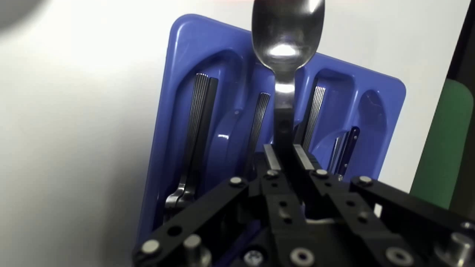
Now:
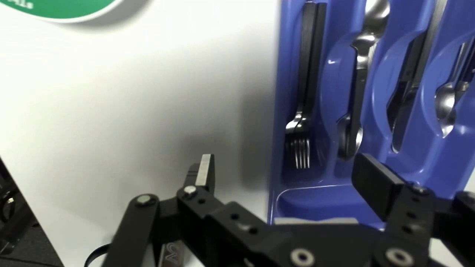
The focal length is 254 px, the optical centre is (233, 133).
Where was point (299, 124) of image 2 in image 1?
[180, 199]
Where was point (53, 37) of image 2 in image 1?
out of view
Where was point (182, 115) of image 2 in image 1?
[29, 171]
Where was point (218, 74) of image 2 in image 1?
[90, 128]
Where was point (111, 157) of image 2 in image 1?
out of view
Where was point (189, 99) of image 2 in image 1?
[44, 153]
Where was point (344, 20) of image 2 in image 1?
[230, 97]
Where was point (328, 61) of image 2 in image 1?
[217, 135]
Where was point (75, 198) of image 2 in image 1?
out of view
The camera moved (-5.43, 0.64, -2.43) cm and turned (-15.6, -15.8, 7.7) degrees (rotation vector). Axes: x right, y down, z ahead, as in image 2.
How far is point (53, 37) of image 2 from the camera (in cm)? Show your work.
Same point in image 1: out of view, so can't triangulate
Depth by eye ~ 25.4 cm
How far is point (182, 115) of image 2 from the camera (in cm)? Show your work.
Same point in image 1: (29, 171)
Lens distortion: small
Corrected for the turn = (29, 171) rotated by (15.6, 15.8, -7.7) degrees = (128, 119)
Shift in x = 128 - 182 = -54 px
Pixels from centre = 128 - 233 = -105 px
Depth = (focal length * move right - pixels from centre * move ahead) / shift = (254 * (-5.43) - (-105) * (-2.43)) / (-54) = (-1379.22 - 255.15) / (-54) = -1634.37 / (-54) = 30.3 cm
